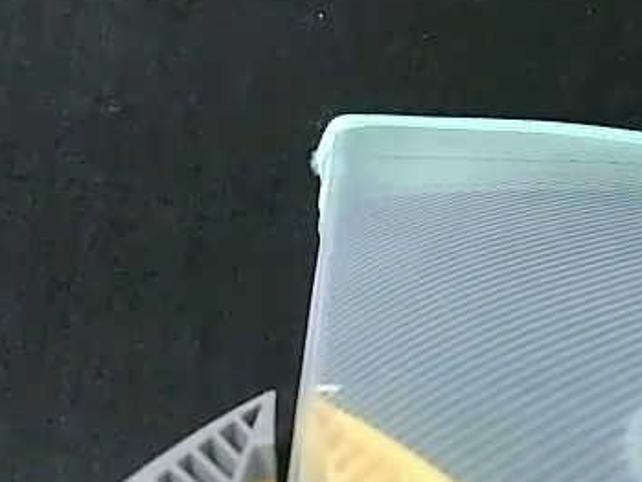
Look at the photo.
(1) From this vantage point, how far off is pixel (x=4, y=245) (centimetres)?
Solution: 23.9
(2) From this vantage point, how far off is pixel (x=173, y=96) (centimetres)?
Solution: 23.8
(3) From this vantage point, how far off is pixel (x=247, y=374) (centimetres)?
Solution: 24.1
(4) From this vantage point, how far off is pixel (x=265, y=298) (centimetres)?
Solution: 24.0
